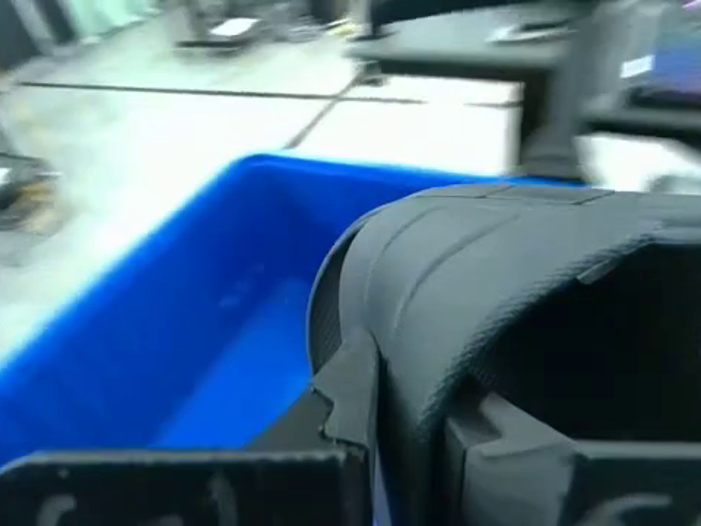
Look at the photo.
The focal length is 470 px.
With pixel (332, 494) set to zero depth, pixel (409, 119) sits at 2887 mm.
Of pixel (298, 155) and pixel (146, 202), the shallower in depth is pixel (298, 155).
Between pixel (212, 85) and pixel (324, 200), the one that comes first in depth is pixel (324, 200).
